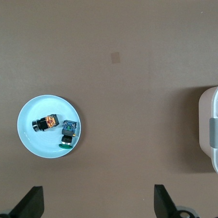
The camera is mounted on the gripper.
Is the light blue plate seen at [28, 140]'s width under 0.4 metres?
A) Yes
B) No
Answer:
A
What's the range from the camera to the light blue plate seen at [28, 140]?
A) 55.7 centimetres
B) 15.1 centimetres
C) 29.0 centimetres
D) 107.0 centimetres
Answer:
A
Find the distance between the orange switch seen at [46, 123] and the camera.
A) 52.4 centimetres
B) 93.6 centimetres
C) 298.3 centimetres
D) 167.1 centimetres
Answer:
A
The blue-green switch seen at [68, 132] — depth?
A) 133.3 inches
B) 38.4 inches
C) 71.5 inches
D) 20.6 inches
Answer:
D
